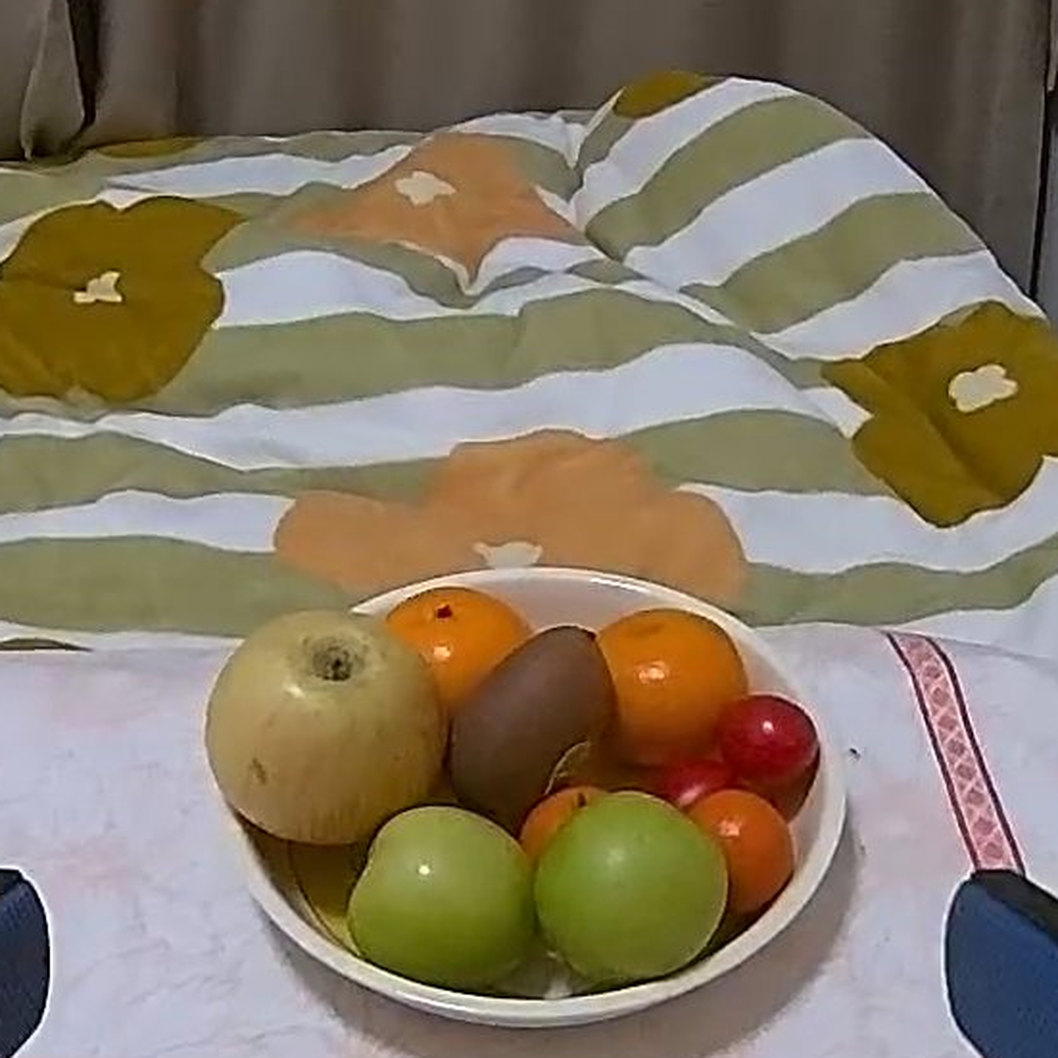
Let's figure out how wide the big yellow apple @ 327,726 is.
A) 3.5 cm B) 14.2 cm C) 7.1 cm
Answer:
C
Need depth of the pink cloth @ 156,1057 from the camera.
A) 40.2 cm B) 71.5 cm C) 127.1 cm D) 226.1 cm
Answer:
A
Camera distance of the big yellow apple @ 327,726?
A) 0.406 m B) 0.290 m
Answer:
A
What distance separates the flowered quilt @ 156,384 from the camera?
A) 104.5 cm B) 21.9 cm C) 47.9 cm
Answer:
A
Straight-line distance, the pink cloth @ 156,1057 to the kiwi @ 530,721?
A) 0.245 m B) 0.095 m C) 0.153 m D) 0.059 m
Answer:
C
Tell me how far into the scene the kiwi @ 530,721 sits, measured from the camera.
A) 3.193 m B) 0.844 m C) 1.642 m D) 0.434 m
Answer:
D
